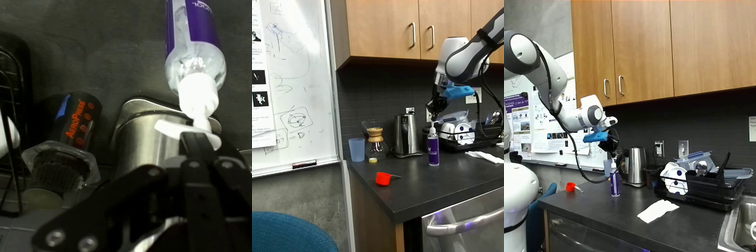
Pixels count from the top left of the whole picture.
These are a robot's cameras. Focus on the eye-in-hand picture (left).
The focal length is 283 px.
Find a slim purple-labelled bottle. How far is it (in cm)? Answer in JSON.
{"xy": [195, 54], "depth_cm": 19.8}
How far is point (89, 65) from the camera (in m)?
0.401
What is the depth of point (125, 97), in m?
0.437
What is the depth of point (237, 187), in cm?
10.5
